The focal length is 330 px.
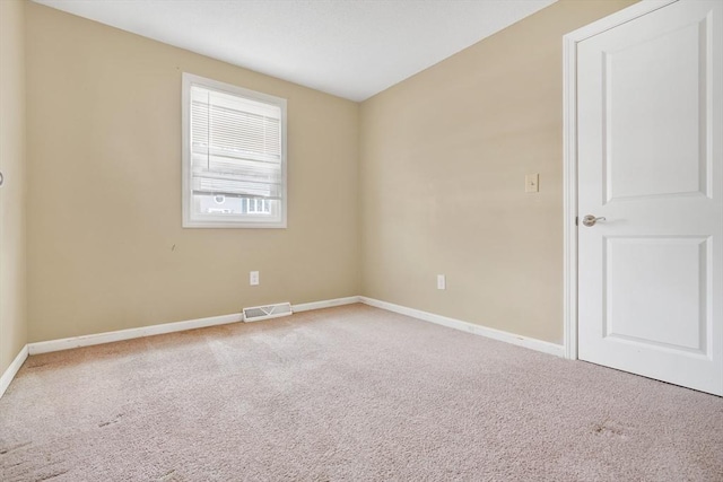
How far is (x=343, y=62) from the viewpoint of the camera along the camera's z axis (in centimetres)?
300

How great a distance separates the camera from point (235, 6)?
2.24m

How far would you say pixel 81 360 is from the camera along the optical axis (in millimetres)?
2102

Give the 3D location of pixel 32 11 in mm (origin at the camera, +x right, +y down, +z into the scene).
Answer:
(-2179, -1518, 2211)

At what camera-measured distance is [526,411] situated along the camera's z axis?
4.87ft

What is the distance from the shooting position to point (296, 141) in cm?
345

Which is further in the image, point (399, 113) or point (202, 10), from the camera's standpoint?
point (399, 113)

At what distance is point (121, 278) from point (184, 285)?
1.45ft

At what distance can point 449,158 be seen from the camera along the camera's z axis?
2.92m

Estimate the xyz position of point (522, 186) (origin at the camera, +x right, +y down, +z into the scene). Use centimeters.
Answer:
(115, -39, 238)

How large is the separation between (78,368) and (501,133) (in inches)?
125

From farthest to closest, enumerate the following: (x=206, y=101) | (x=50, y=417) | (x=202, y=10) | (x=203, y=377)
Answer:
(x=206, y=101)
(x=202, y=10)
(x=203, y=377)
(x=50, y=417)

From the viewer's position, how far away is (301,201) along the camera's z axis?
3.49 meters

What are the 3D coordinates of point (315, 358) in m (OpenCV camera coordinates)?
(-0.30, 0.76, 2.16)

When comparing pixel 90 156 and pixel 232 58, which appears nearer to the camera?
pixel 90 156

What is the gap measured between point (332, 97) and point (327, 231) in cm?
150

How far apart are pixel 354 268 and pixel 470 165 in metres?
1.78

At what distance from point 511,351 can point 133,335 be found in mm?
2773

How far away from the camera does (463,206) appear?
280cm

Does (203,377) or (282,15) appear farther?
(282,15)

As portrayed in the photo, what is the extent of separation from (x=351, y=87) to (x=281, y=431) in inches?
128

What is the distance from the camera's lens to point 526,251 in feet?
7.73

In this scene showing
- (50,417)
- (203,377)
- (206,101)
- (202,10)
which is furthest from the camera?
(206,101)
